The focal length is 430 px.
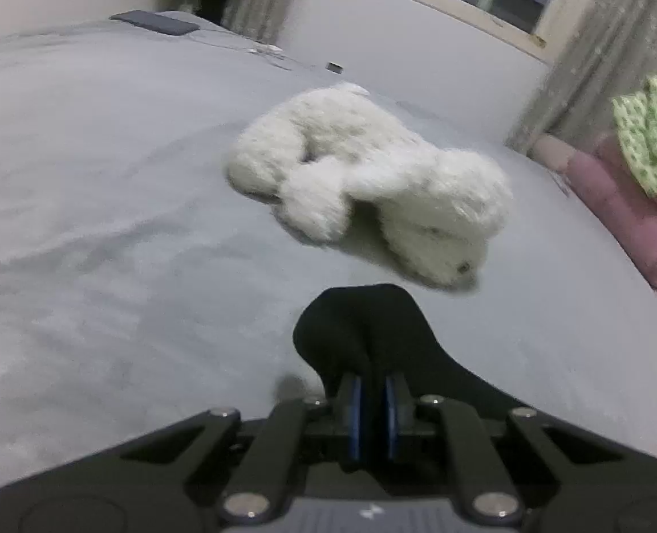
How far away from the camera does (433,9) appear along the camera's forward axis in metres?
1.96

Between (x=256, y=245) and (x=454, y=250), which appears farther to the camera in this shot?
(x=454, y=250)

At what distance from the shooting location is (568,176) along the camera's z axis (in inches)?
44.66

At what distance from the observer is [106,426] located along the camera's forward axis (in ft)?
0.55

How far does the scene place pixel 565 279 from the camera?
51.6 cm

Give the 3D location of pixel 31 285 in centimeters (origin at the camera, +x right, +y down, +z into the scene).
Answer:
(-17.9, 1.0, 21.0)

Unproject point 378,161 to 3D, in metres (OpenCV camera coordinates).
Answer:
(0.042, -0.091, 0.357)

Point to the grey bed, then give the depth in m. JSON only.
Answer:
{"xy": [90, 221], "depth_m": 0.276}

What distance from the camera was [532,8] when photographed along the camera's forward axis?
6.268 feet

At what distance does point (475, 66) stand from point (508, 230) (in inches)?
73.22

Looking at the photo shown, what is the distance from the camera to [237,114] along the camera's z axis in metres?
0.58

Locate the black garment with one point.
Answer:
[357, 329]

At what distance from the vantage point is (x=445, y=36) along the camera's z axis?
6.585 feet

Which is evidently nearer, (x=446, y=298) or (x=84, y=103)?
(x=446, y=298)

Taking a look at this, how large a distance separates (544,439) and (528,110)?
2.29 metres

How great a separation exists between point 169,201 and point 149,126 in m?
0.17

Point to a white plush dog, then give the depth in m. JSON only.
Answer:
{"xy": [369, 181], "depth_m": 0.346}

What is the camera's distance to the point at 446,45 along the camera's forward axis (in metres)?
2.03

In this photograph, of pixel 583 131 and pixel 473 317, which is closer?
pixel 473 317

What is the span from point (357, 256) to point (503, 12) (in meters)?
2.37
